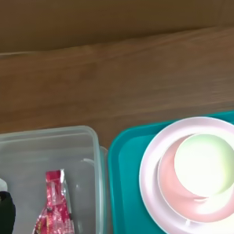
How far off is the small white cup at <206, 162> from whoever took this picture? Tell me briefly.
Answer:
Roughly 11.6 inches from the viewpoint.
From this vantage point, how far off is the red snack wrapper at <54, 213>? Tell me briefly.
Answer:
Maybe 14.8 inches.
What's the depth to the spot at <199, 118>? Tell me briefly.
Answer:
Depth: 15.2 inches.
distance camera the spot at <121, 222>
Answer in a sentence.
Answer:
I'd say 14.7 inches.
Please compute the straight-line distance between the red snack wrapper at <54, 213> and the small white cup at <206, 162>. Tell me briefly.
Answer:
Around 9.0 inches, point to point.
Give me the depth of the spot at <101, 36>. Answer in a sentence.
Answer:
That's 20.2 inches.
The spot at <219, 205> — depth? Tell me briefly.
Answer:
Somewhere near 13.4 inches.
